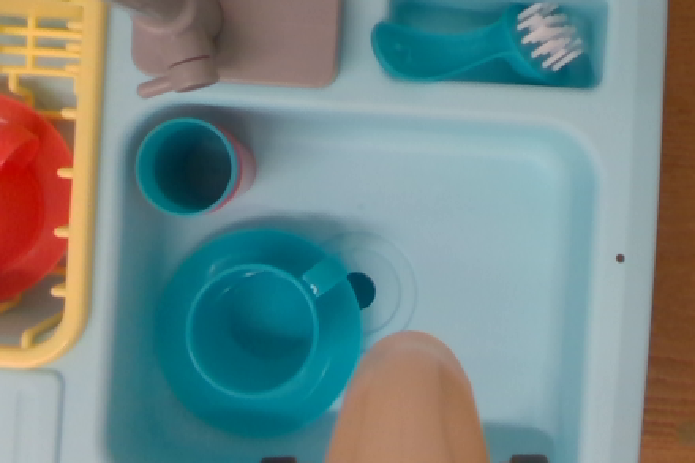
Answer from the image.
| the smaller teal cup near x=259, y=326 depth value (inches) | 18 |
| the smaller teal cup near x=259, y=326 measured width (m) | 0.10 |
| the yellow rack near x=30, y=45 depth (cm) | 45 |
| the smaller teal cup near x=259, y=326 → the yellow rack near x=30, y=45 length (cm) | 17 |
